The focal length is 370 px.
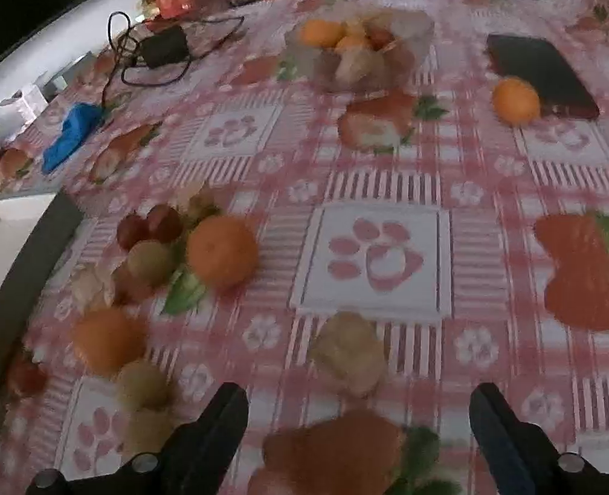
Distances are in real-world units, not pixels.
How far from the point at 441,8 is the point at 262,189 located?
15.95 inches

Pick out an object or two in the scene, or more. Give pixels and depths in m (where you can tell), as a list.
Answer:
- small orange [516,101]: 0.209 m
- beige lumpy fruit [348,354]
- dark phone [542,73]: 0.254 m

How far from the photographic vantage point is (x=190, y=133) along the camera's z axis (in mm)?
310

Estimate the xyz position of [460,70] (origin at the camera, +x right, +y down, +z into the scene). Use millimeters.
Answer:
(133, -164, 288)

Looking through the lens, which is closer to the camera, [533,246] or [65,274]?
[533,246]

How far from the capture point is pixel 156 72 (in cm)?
47.3

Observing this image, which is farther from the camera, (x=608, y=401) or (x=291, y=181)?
(x=291, y=181)

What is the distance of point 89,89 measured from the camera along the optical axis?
0.512 metres

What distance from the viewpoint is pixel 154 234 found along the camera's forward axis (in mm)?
217

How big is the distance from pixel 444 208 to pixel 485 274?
47mm

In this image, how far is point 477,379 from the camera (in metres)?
0.133

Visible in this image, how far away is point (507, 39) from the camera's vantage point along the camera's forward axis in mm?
305

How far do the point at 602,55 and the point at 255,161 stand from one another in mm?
388

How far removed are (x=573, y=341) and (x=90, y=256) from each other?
0.303 meters

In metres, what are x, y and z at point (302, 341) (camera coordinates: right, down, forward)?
(-0.001, 0.042, 0.163)

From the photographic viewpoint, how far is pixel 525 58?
0.904 ft

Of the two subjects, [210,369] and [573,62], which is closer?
[210,369]

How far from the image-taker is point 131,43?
1.872 feet
